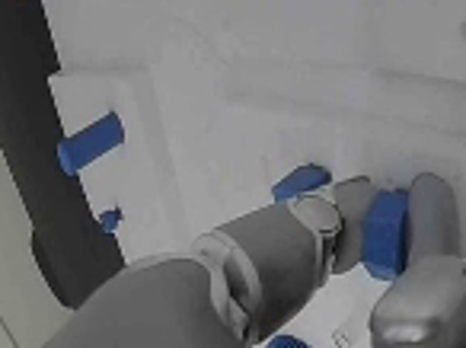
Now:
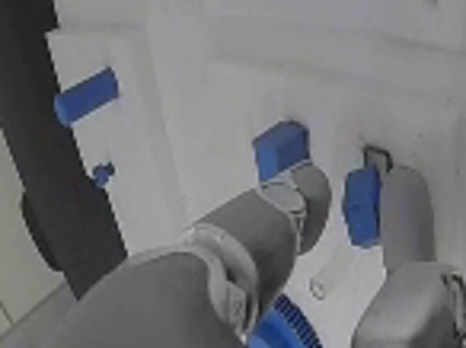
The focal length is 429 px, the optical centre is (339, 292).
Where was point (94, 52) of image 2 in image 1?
[97, 96]
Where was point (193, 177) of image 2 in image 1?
[205, 222]
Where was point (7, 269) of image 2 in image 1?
[20, 307]
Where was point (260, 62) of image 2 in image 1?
[274, 103]
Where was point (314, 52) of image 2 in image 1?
[333, 91]
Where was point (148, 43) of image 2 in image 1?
[153, 85]
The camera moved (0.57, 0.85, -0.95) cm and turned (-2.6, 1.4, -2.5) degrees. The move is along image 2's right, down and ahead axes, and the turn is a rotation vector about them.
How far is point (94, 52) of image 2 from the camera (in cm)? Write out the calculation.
Match in image 1: (97, 96)
Lens distortion: too large to triangulate
Depth ~ 22.4 cm
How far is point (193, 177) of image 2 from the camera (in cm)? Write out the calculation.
Match in image 1: (205, 222)
Lens distortion: too large to triangulate
Depth ~ 23.3 cm
